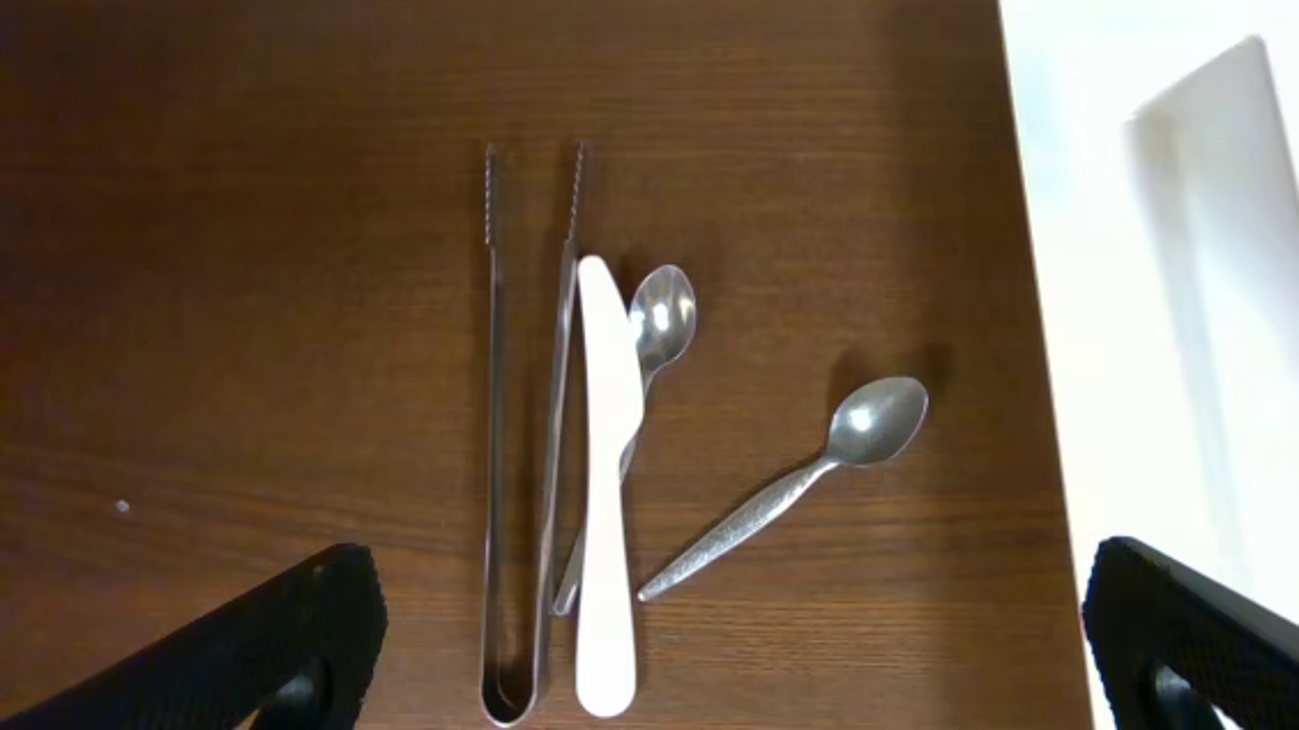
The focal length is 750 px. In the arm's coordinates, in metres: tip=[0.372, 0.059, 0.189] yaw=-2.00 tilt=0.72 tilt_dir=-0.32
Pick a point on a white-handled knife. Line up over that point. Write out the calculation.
White-handled knife: pixel (611, 360)
Spot straight below the gripper: (783, 538)
Error right in the picture ≈ -0.068 m
Error up in the picture ≈ 0.069 m
Picture right, in the arm's axes = (cos(yaw), sin(yaw)) = (cos(-2.00), sin(-2.00)) = (-0.416, -0.909)
Picture up, in the arm's axes = (-sin(yaw), cos(yaw)) = (0.909, -0.416)
Move = error right * picture right + error up * picture up = -0.068 * (-0.416, -0.909) + 0.069 * (0.909, -0.416) = (0.091, 0.033) m
New position = tip + move = (0.372, 0.059) + (0.091, 0.033) = (0.463, 0.092) m
Length of the move = sqrt(0.091^2 + 0.033^2) = 0.097 m
Lined up before the move (within 0.02 m)? 0.097 >= 0.02, so no
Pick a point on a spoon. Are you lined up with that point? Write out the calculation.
Spoon: pixel (883, 411)
Spot straight below the gripper: (783, 538)
Error right in the picture ≈ 0.038 m
Error up in the picture ≈ 0.047 m
Picture right, in the arm's axes = (cos(yaw), sin(yaw)) = (cos(-2.00), sin(-2.00)) = (-0.416, -0.909)
Picture up, in the arm's axes = (-sin(yaw), cos(yaw)) = (0.909, -0.416)
Move = error right * picture right + error up * picture up = 0.038 * (-0.416, -0.909) + 0.047 * (0.909, -0.416) = (0.027, -0.054) m
New position = tip + move = (0.372, 0.059) + (0.027, -0.054) = (0.399, 0.005) m
Length of the move = sqrt(0.027^2 + (-0.054)^2) = 0.060 m
Lined up (within 0.02 m)? 0.060 >= 0.02, so no
